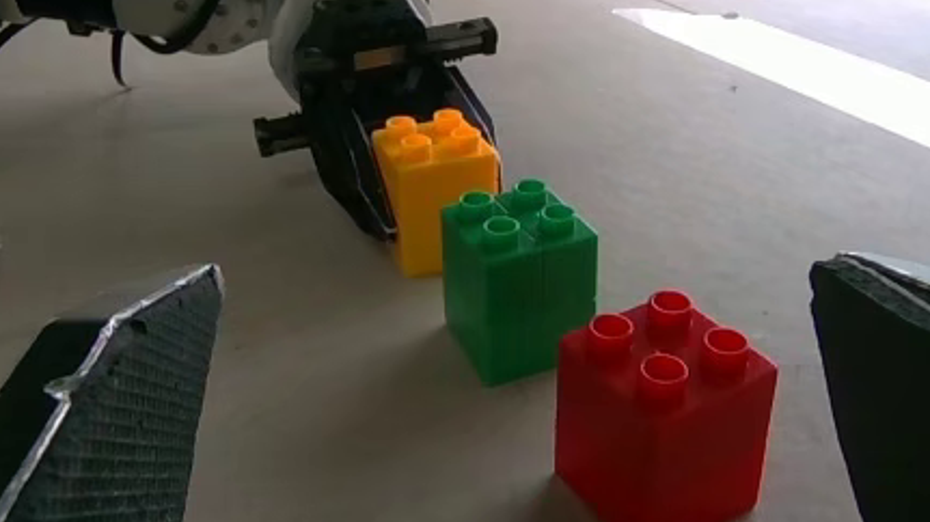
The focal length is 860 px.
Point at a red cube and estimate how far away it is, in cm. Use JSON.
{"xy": [663, 391], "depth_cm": 15.3}
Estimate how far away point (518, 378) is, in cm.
21.8
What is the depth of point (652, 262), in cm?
25.8
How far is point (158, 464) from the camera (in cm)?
8.1
